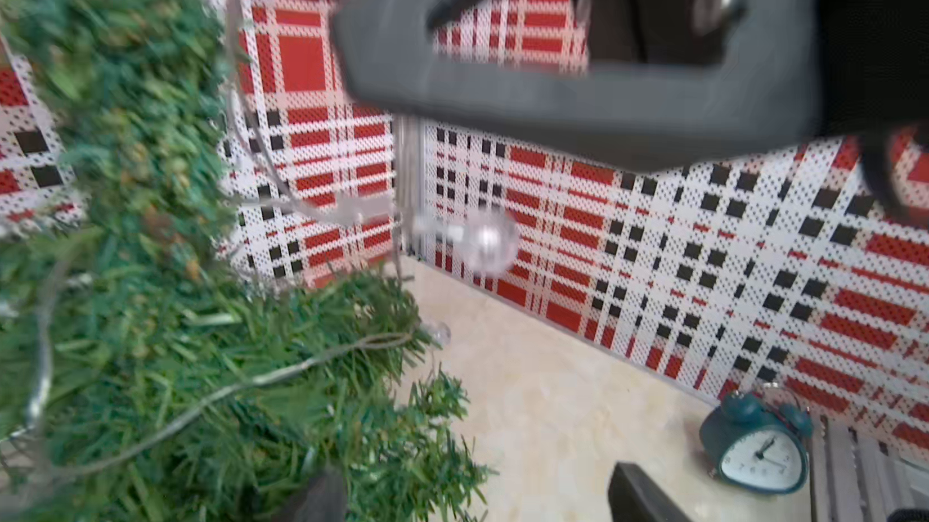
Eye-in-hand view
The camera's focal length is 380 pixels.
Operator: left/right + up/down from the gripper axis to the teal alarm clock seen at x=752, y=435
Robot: Right by 29cm / down by 23cm.
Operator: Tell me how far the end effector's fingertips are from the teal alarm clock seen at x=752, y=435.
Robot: Approximately 43cm.
